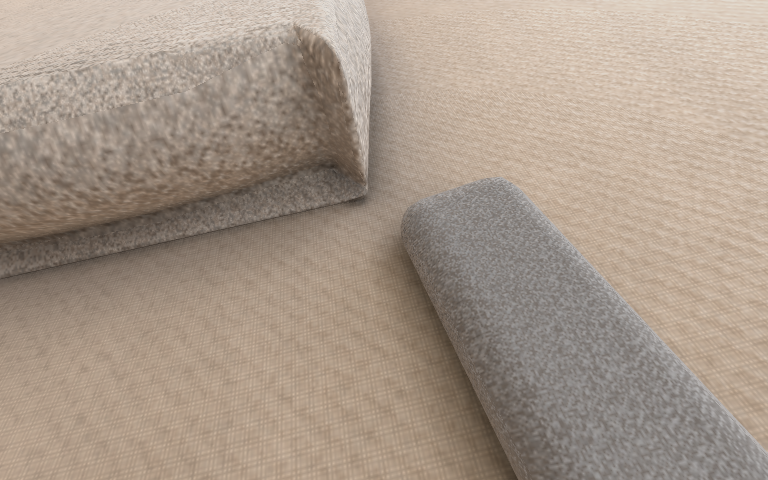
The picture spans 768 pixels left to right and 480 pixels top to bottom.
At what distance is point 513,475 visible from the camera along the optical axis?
0.607 ft

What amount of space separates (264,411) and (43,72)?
0.345m

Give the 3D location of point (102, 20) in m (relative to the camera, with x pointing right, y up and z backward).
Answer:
(-0.323, 0.252, -0.336)

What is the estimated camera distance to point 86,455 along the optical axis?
21.9 centimetres

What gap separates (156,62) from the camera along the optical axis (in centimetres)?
25.0

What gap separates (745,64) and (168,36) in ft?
2.397

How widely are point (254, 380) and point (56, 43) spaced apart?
15.69 inches

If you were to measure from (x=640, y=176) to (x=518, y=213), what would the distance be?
0.647 feet

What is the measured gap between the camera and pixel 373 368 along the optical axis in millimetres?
232

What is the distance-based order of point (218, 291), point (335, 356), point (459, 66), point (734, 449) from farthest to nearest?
point (459, 66)
point (218, 291)
point (335, 356)
point (734, 449)

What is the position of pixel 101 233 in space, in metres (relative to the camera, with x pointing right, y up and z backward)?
(-0.323, 0.007, -0.335)

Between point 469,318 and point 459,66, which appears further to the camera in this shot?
point 459,66

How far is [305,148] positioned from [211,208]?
13.6 centimetres

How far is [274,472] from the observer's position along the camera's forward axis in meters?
0.200

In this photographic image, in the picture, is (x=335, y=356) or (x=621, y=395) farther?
(x=335, y=356)

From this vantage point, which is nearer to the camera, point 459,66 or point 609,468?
point 609,468

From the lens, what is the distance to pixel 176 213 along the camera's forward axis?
1.106 ft

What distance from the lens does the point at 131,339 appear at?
0.271 metres

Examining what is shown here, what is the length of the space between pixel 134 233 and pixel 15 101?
14.3 cm

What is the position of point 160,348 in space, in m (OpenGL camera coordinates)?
(-0.200, -0.097, -0.263)

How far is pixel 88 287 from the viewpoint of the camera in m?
0.313

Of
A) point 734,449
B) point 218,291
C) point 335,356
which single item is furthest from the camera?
point 218,291

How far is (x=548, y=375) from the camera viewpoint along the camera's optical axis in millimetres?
163
